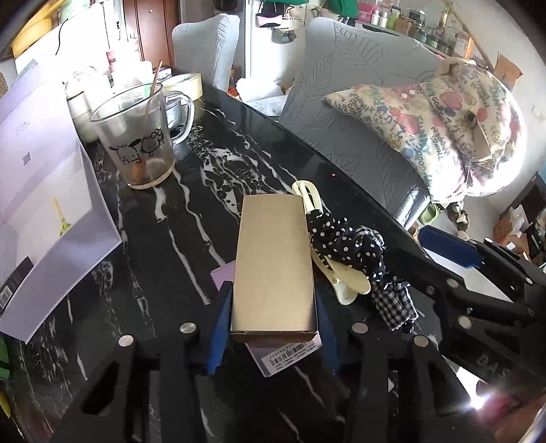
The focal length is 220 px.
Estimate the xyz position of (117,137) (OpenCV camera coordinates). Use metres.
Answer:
(-0.149, -0.083, 0.154)

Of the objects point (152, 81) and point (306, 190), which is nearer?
point (306, 190)

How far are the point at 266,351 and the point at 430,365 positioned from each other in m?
0.106

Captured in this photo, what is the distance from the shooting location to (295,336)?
9.8 cm

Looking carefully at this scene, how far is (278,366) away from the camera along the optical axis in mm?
120

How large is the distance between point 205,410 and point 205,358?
4.01 inches

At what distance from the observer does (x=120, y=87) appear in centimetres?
31.3

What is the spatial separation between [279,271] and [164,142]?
0.192 metres

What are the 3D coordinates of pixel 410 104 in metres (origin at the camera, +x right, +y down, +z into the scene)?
(0.209, -0.182, 0.241)

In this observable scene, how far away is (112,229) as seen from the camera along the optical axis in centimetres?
17.7

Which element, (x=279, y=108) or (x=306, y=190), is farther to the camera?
(x=279, y=108)

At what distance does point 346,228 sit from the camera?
15.0 centimetres

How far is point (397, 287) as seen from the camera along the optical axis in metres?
0.142

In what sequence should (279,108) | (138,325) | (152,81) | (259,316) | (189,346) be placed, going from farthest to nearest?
1. (279,108)
2. (152,81)
3. (138,325)
4. (259,316)
5. (189,346)

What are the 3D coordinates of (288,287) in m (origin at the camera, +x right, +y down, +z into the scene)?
(0.008, 0.035, 0.109)

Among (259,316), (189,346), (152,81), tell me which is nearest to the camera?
(189,346)

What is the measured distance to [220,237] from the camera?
195mm

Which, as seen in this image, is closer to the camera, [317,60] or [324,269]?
[324,269]

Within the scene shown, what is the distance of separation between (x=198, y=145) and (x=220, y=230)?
0.502 ft

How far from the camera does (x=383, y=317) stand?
14.8 cm

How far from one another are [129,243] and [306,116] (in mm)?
435

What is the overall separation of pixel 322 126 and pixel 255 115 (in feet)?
0.538

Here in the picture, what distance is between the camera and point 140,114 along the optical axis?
0.503 feet
